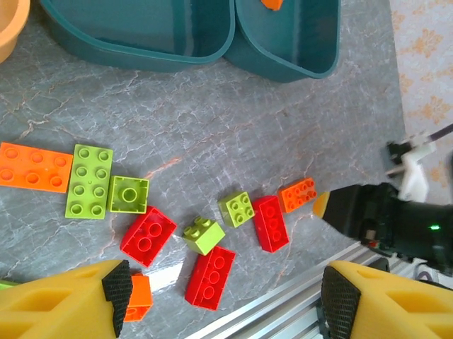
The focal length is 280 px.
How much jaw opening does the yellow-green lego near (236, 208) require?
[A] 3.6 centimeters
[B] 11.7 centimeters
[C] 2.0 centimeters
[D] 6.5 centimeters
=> A
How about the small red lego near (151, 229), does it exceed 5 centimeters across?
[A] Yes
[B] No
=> B
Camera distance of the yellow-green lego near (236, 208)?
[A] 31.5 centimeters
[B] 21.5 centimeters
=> A
